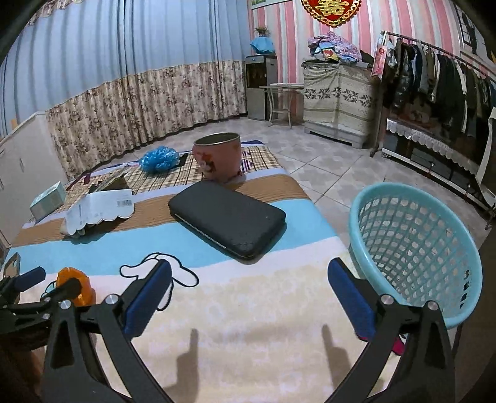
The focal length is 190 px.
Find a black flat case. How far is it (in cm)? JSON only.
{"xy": [228, 217], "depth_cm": 22.3}
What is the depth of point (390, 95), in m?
1.315
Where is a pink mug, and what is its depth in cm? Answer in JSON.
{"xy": [217, 157], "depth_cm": 28.3}
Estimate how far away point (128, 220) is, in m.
0.251
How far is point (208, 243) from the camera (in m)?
0.214
